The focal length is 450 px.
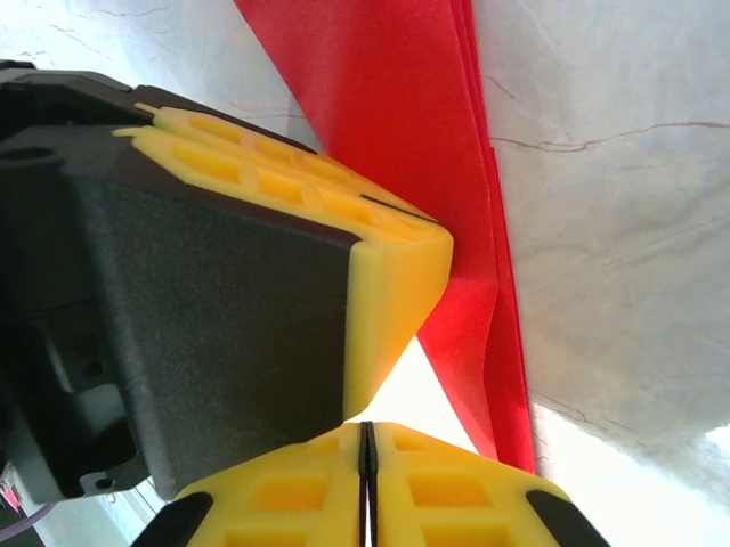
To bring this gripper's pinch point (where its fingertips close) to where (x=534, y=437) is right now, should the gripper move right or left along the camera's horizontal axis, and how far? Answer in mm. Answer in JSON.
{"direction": "right", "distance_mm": 39}

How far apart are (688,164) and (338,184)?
2.37 inches

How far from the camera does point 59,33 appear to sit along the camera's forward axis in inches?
7.19

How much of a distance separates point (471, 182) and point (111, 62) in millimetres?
150

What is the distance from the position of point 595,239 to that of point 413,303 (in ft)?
0.116

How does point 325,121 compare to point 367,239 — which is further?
point 325,121

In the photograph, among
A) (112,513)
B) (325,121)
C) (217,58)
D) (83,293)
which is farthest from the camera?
(112,513)

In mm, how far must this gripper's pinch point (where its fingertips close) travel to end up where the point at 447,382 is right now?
29

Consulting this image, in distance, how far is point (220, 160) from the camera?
0.070 meters

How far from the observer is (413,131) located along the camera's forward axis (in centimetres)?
9.5

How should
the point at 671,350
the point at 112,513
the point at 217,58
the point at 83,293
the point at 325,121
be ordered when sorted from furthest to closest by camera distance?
the point at 112,513 > the point at 217,58 > the point at 325,121 > the point at 671,350 > the point at 83,293

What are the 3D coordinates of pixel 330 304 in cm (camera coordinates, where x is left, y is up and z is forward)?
(0.4, -0.4, 6.5)

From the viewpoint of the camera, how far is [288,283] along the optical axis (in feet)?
0.200

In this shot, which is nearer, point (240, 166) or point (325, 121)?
point (240, 166)

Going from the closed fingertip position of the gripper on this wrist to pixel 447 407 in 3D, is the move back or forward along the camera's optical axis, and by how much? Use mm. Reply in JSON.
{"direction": "forward", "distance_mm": 23}

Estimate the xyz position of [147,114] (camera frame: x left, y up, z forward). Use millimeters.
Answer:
(36, 27, 75)

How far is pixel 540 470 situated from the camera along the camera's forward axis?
0.104 m

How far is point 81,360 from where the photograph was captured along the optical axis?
6.4cm

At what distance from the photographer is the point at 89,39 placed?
0.170 meters

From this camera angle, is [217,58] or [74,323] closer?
[74,323]

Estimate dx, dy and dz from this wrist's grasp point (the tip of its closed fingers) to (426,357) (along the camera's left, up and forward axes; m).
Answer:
(-0.016, 0.014, 0.022)

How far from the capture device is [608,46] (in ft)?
0.234

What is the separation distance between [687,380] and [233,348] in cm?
7.8

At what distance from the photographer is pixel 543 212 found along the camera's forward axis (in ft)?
0.281

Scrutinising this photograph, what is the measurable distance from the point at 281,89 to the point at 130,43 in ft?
0.248

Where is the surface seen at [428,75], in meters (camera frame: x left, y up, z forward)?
(-0.014, 0.040, 0.089)

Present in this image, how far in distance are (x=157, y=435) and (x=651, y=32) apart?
0.097 m
